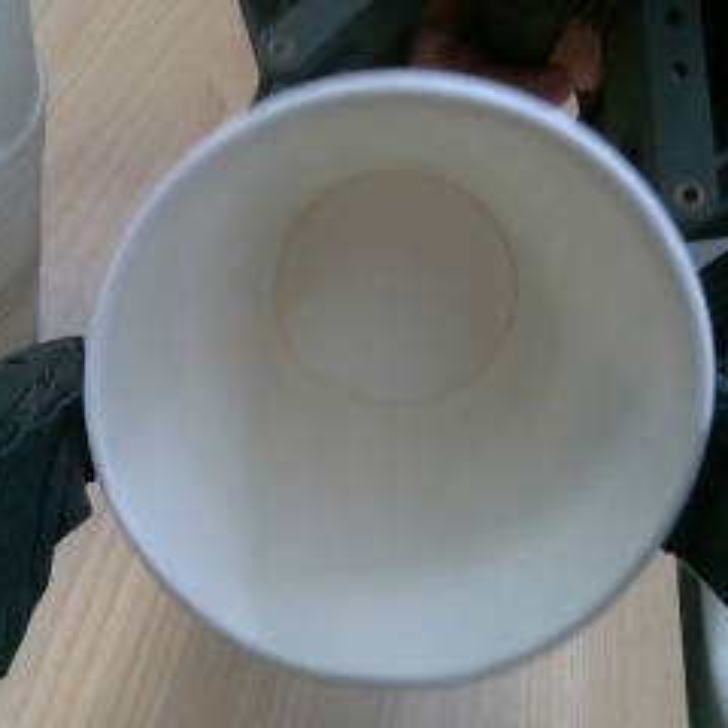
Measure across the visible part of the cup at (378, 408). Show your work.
Physical span ≈ 7.0 cm
Edge pixels: (228, 635), (569, 122)
Span in the image = √((569 - 228)² + (635 - 122)²) = 616 px
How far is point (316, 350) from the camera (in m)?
0.13
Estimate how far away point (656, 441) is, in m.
0.08
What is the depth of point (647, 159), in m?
0.10
